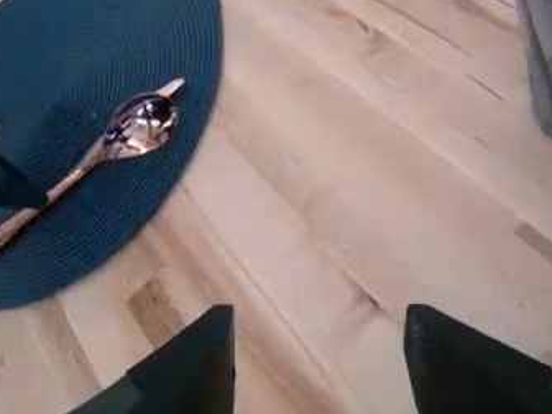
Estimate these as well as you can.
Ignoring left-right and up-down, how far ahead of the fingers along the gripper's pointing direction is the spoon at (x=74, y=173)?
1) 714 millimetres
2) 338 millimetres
2
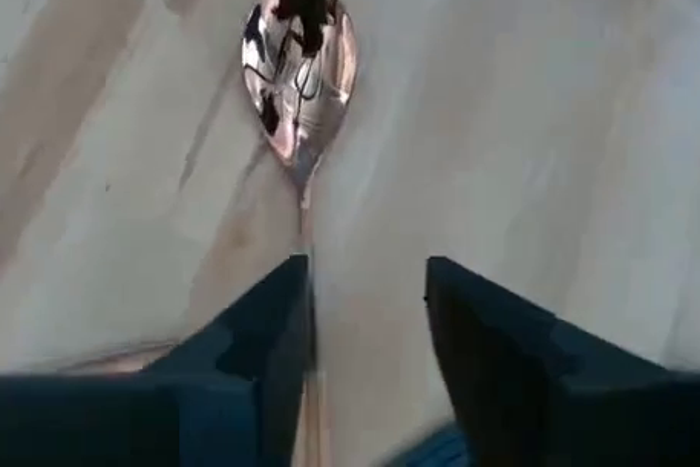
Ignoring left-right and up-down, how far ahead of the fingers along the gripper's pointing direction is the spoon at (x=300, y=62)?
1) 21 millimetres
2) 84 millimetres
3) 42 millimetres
2
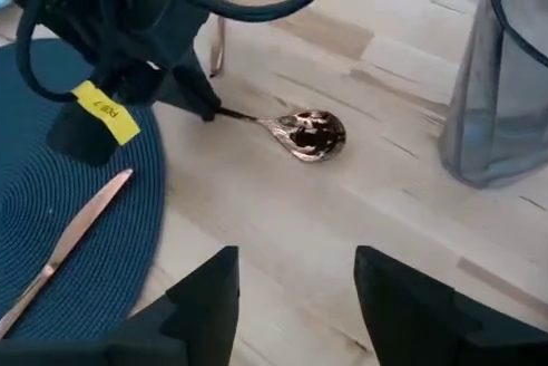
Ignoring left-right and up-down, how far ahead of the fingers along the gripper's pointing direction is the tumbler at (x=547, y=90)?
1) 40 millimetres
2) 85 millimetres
1
